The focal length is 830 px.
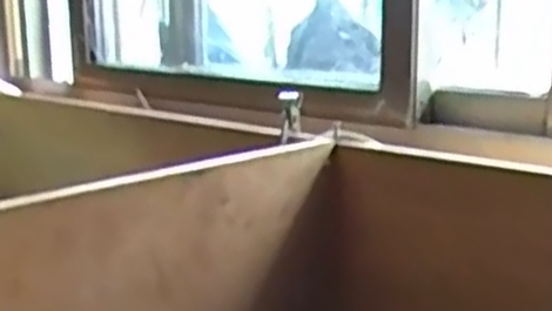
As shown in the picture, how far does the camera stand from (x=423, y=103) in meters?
0.938

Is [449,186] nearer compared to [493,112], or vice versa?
[449,186]

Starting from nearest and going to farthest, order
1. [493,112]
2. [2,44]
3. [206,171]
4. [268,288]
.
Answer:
[206,171] → [268,288] → [493,112] → [2,44]

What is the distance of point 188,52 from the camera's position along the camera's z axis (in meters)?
1.234

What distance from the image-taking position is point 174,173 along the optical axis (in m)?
0.712

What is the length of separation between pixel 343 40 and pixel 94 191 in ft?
1.546

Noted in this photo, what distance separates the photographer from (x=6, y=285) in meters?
0.580

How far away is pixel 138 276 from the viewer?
0.683m

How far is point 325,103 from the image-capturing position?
102.0 cm

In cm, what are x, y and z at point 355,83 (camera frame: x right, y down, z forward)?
(9.4, -8.5, 98.4)

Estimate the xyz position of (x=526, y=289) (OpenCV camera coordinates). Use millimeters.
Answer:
(231, 123, 749)

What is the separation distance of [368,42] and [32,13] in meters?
0.819

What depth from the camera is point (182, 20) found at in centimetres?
121.7

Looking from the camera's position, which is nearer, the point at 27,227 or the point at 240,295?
the point at 27,227

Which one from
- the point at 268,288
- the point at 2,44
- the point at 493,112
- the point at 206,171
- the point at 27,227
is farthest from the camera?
the point at 2,44

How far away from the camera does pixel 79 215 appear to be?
62.5cm

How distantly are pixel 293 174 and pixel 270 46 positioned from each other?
0.487 metres

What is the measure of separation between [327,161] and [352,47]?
225 mm

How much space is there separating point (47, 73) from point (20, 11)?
0.476ft

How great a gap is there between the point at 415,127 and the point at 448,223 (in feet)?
0.558

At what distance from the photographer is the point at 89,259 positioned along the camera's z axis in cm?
63.4

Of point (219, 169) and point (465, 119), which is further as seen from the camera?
point (465, 119)

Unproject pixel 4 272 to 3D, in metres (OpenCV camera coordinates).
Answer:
(-0.187, 0.081, 0.578)
